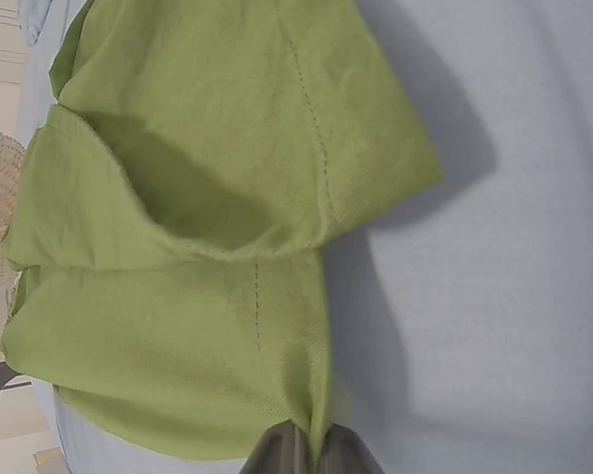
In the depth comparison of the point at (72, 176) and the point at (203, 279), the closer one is the point at (203, 279).
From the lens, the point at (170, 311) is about 13.2 centimetres away.
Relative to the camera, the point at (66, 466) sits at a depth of 44.6 centimetres.
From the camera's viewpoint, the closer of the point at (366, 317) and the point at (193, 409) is the point at (366, 317).
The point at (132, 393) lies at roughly 14.8 centimetres from the camera.
